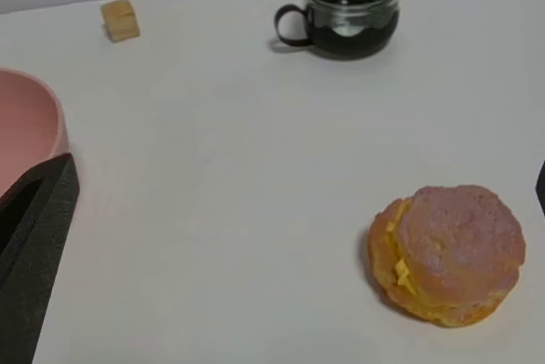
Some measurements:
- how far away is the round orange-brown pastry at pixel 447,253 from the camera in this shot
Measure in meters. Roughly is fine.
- about 0.29 meters
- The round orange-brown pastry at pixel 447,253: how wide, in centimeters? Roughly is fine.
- about 8 centimeters
